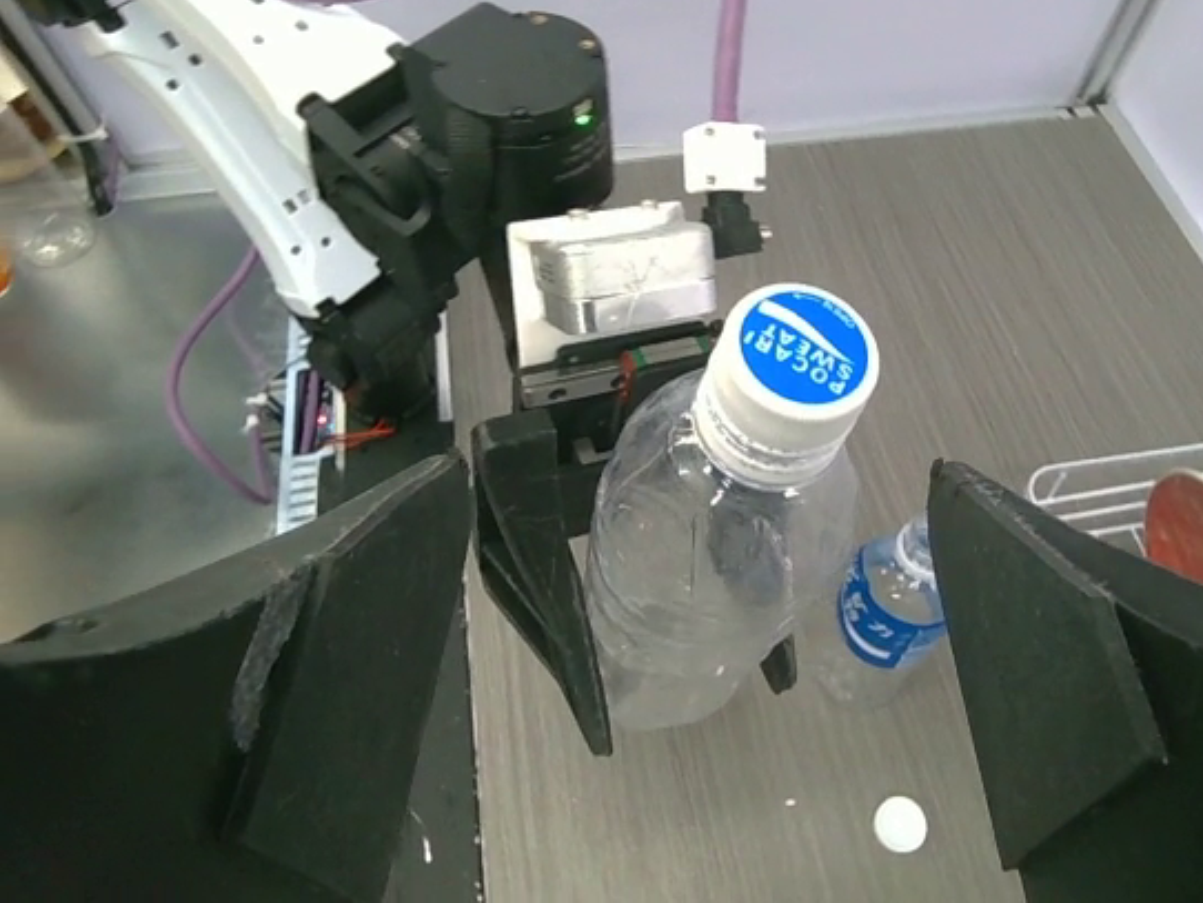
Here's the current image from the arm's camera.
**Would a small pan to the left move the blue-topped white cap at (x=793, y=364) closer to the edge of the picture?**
yes

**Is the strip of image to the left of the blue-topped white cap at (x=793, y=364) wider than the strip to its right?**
yes

